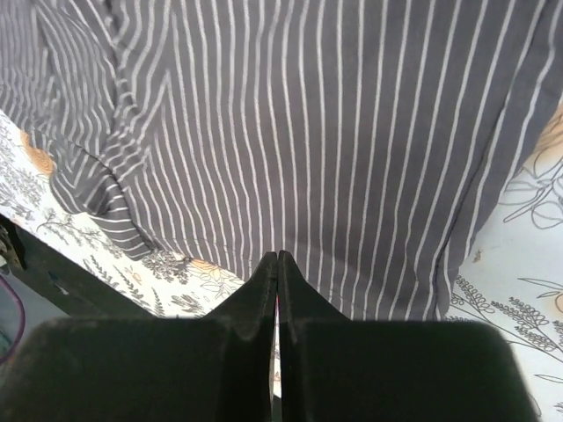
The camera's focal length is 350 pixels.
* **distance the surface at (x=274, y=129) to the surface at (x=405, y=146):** 0.051 meters
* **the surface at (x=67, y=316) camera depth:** 0.413 meters
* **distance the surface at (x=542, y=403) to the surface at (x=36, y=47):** 0.310 meters
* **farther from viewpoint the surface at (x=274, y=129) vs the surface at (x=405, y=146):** the surface at (x=274, y=129)
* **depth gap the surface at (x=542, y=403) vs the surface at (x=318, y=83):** 0.022 meters
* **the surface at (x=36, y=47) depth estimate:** 0.197 meters
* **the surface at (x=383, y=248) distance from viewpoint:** 0.140 meters
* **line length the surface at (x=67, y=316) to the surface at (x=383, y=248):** 0.420 meters
